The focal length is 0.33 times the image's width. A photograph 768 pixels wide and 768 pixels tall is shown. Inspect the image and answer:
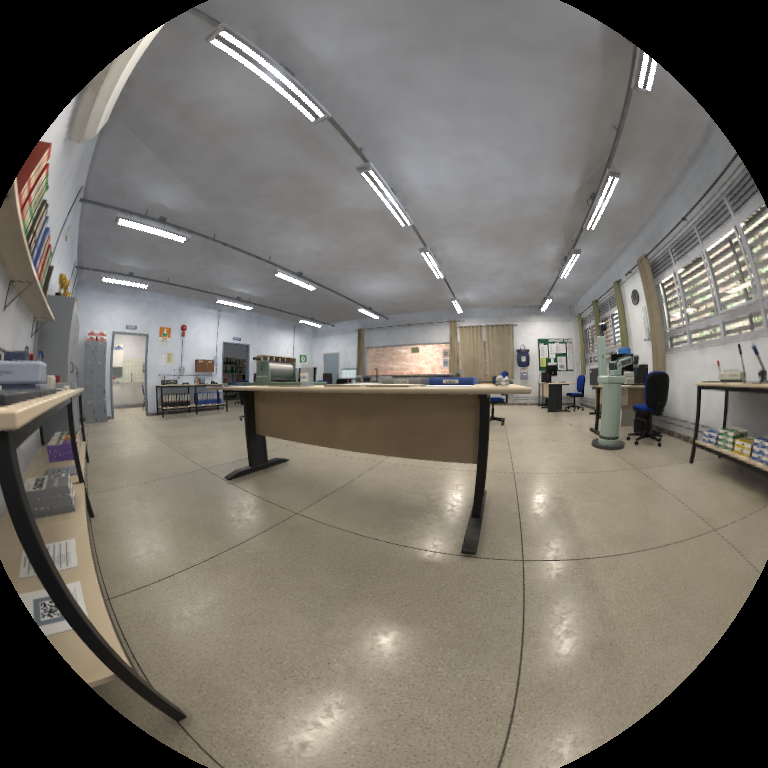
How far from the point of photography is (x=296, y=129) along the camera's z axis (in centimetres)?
146.2

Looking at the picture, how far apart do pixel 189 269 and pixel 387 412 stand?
216.20 inches

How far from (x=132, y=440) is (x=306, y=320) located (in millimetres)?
7027

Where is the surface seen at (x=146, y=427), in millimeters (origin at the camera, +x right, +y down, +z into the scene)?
(-4543, 832, 3312)

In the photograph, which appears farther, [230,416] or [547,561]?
[230,416]

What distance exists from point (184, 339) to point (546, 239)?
8.806 meters

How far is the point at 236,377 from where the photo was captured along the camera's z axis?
1043.8 centimetres

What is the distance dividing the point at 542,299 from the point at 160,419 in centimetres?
1055.6

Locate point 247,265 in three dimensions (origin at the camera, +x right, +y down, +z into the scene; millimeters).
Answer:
(-2844, -2469, 4379)

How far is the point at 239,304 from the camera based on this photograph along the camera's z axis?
600.9cm

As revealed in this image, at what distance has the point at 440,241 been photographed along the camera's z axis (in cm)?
391.2

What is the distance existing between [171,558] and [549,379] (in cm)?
727.9

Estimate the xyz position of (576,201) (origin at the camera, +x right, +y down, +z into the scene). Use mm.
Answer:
(2630, -2494, 2117)

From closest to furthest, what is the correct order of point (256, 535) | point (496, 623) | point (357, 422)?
point (496, 623) < point (256, 535) < point (357, 422)

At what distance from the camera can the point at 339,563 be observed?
950 millimetres

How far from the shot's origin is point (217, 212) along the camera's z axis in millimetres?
2498

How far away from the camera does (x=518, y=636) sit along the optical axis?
1.459ft

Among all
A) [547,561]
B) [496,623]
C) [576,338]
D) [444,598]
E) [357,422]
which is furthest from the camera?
[576,338]

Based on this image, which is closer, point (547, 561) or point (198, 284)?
point (547, 561)

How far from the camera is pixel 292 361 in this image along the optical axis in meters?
9.610

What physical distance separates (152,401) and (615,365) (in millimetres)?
9153

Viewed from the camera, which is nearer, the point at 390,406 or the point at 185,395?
the point at 390,406

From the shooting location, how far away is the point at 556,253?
367.1 centimetres
